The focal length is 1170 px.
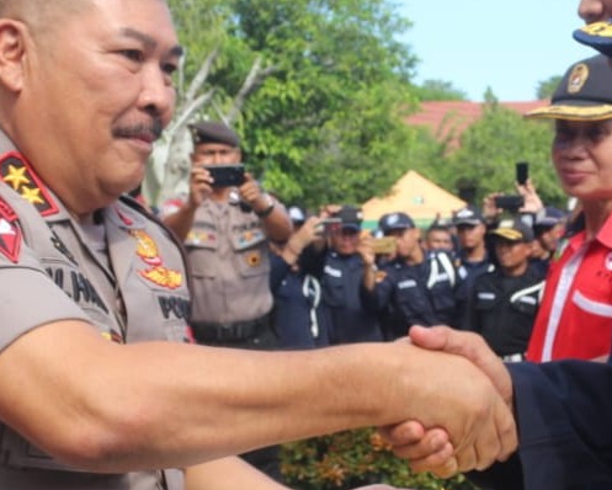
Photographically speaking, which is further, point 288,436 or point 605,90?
point 605,90

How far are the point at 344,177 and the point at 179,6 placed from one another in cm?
2896

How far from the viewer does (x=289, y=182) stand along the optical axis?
4053 cm

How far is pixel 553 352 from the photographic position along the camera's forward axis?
356 centimetres

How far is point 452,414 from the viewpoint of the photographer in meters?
2.08

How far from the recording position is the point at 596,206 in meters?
3.79

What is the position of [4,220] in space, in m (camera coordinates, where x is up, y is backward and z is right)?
(0.04, -1.83, -0.47)

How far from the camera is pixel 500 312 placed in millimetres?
9316

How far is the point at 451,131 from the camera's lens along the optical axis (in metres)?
61.0

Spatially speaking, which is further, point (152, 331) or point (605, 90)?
point (605, 90)

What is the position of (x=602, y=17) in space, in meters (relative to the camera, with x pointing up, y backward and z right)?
(0.57, -2.94, 0.74)

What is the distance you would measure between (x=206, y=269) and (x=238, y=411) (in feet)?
19.1

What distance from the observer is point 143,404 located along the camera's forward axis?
65.8 inches

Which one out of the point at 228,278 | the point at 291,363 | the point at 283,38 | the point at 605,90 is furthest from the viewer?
the point at 283,38

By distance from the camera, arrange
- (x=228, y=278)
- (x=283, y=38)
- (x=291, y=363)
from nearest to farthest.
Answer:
(x=291, y=363) → (x=228, y=278) → (x=283, y=38)

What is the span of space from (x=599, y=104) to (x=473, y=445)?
7.00 feet

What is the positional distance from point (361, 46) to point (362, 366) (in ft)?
138

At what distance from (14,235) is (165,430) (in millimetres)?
388

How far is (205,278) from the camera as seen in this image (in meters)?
7.55

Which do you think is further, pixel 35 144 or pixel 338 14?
pixel 338 14

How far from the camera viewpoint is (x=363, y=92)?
140 feet

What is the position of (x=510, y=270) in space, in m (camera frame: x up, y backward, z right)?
(-0.21, -9.76, 1.71)

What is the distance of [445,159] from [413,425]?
53395 millimetres
